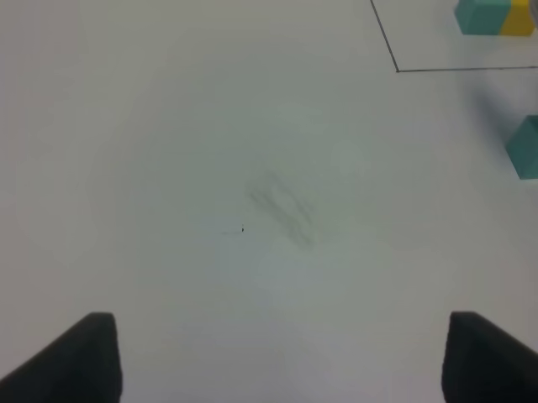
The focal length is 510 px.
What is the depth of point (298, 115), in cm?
47.9
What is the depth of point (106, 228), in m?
0.399
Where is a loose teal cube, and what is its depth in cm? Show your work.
Position in the image: (525, 147)
Opposite edges: (521, 122), (521, 179)
Size in pixels = 179 - 122 = 57 px
Real size: about 4.8 cm
Distance = focal length * real size / size in pixels = 510 * 4.8 / 57 = 42.9 cm
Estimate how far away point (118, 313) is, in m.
0.360
